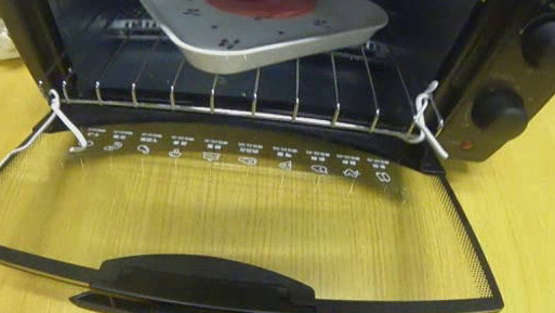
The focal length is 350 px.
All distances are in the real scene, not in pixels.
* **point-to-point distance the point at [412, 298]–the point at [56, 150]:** 264 mm.
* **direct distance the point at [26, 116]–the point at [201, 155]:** 167 mm.
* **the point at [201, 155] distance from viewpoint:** 230 mm.
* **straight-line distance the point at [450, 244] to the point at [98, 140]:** 255 mm.
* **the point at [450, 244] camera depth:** 206 mm.
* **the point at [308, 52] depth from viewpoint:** 217 mm.
